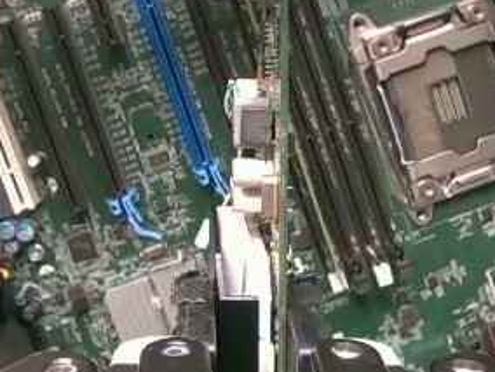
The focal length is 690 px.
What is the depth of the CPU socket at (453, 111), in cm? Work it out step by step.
Real span: about 8.2 cm
Endpoints: (421, 16), (478, 185)
Span in the image = sqrt((478 - 421)^2 + (185 - 16)^2) = 178 px
Depth = focal length * real span / span in the image = 690 * 8.2 / 178 = 31.8 cm
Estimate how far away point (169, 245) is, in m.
0.316
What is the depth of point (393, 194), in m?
0.318
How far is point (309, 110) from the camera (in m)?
0.313
